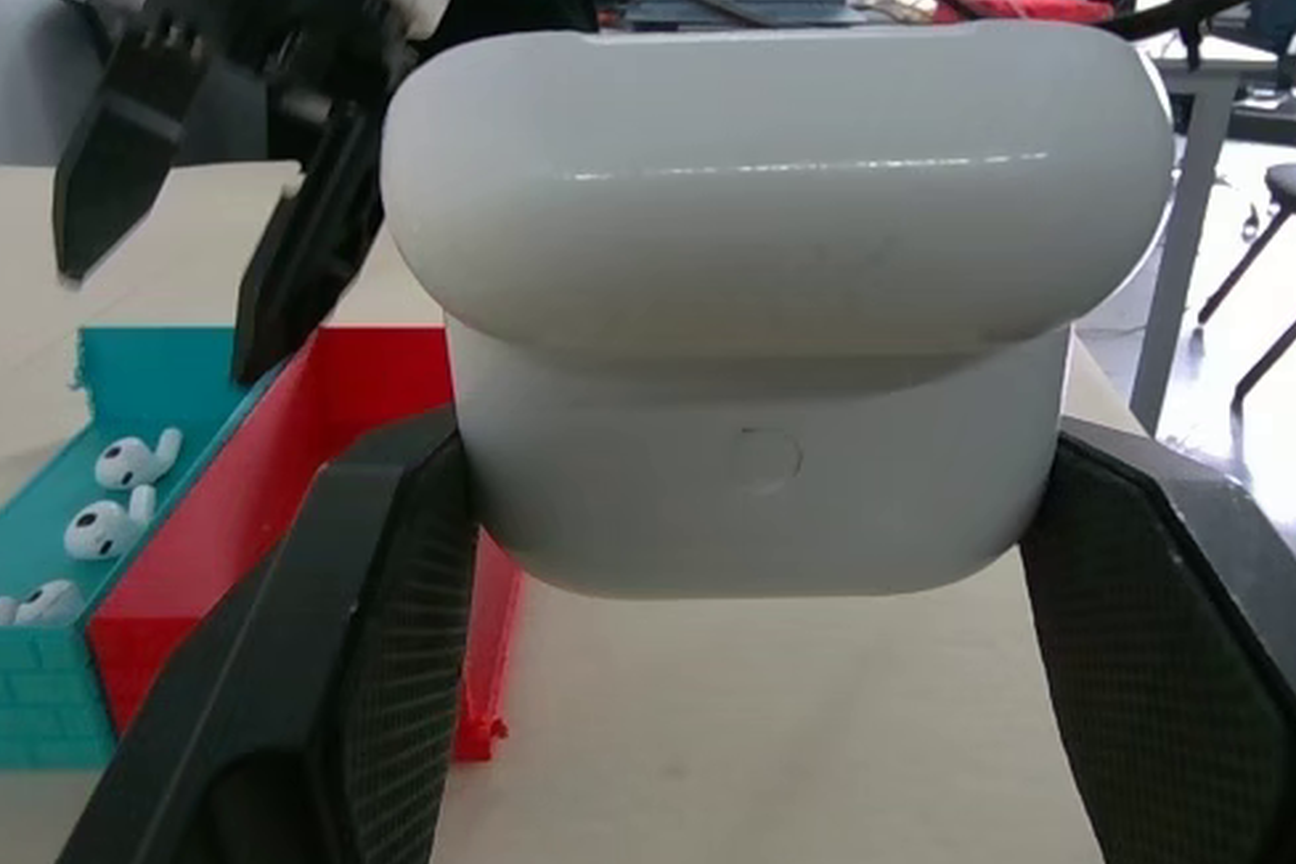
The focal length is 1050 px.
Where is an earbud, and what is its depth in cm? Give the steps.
Position in the image: (128, 465)
Edges: (97, 471), (179, 451)
Size in the image = √((179 − 97)² + (471 − 451)²) = 84 px
Actual size ≈ 2.5 cm
Distance from the camera = focal length × actual size ÷ size in the image = 1050 × 2.5 ÷ 84 = 31.2 cm
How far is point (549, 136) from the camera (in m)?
0.072
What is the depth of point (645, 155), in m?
0.070
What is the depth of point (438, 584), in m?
0.081
